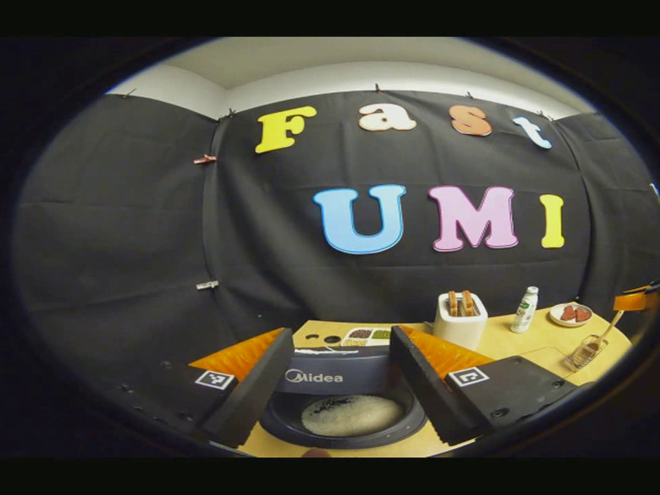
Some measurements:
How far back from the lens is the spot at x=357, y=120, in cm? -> Approximately 77.2 cm.
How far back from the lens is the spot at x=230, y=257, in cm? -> Approximately 90.3 cm.
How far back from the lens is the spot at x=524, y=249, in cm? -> Approximately 57.5 cm.
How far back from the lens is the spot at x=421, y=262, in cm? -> Approximately 74.3 cm.
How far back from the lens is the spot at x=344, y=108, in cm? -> Approximately 77.9 cm.
